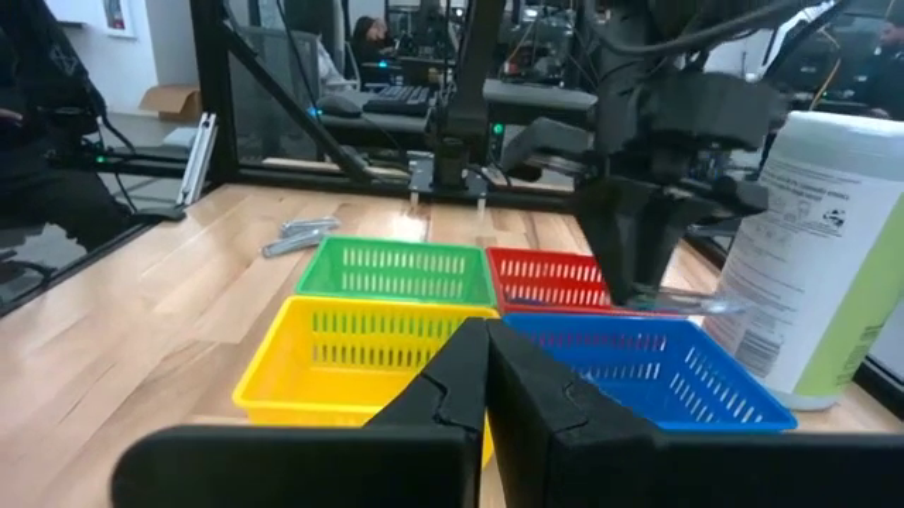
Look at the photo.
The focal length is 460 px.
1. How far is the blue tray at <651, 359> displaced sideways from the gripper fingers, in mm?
147 to the right
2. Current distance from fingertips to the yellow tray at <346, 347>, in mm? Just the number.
252
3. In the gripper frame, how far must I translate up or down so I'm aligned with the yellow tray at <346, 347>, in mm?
127 down
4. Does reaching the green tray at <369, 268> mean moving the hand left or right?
left
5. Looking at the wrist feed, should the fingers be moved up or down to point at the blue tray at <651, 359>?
down
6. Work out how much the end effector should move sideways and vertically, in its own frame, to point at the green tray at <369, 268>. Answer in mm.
87 to the left and 110 down
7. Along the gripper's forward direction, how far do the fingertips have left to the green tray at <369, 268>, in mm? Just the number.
314
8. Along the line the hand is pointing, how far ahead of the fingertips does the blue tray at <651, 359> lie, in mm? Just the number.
209
